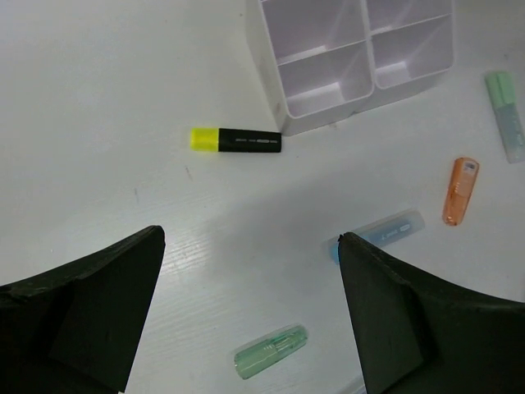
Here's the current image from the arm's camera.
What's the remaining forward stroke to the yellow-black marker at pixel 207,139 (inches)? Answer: 7.9in.
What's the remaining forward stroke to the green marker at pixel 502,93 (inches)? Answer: 10.9in.
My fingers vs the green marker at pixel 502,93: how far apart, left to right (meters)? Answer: Best guess: 0.304m to the right.
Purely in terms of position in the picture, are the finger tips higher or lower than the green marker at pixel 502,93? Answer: The finger tips are lower in the picture.
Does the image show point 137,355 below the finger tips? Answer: Yes.
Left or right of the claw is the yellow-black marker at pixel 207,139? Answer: My answer: left.
